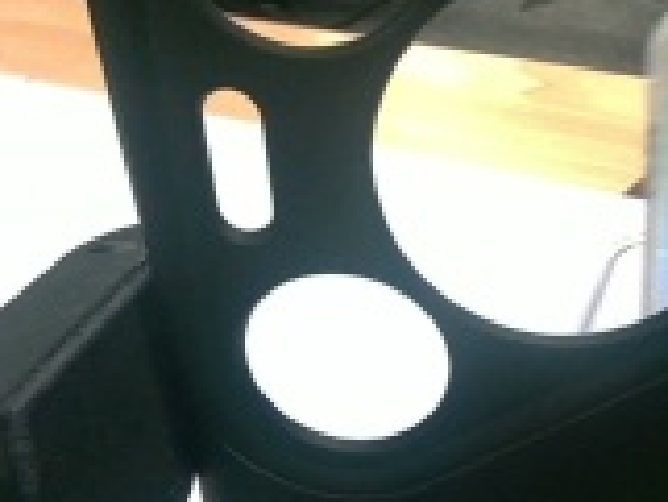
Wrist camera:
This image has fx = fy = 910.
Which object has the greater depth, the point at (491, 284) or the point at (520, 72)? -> point at (520, 72)
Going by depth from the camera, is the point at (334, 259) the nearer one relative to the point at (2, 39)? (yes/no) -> Yes
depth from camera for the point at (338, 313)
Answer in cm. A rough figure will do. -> 36
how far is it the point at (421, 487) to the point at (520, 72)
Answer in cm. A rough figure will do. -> 41
